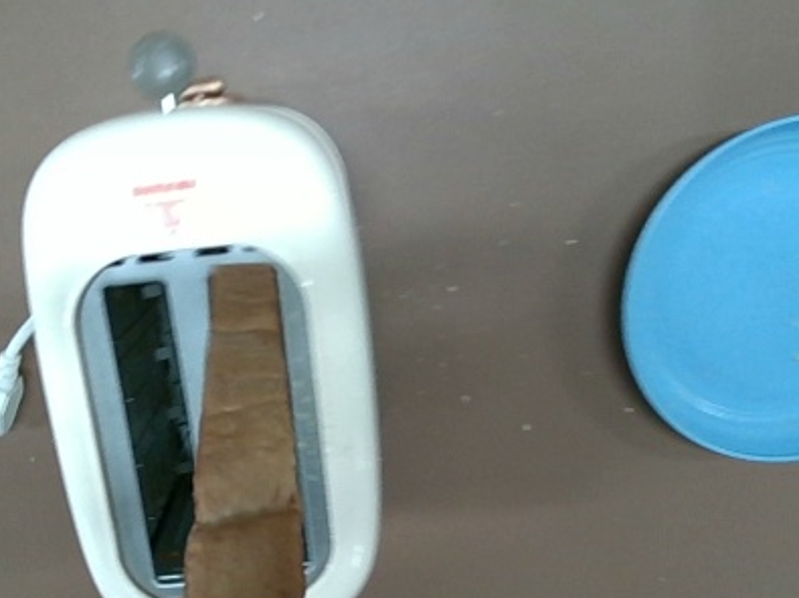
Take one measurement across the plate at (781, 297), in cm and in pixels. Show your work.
True size ≈ 19.4 cm
Edge pixels: (780, 122), (780, 459)
Apparent size = 459 - 122 = 337 px
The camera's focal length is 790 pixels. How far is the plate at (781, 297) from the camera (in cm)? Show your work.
Depth = focal length · true size / apparent size = 790 · 19.4 / 337 = 45.5 cm
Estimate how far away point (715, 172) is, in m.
0.423
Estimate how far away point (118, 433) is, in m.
0.309
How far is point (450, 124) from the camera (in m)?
0.431
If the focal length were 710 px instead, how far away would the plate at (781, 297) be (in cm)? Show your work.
Depth = focal length · true size / apparent size = 710 · 19.4 / 337 = 40.9 cm
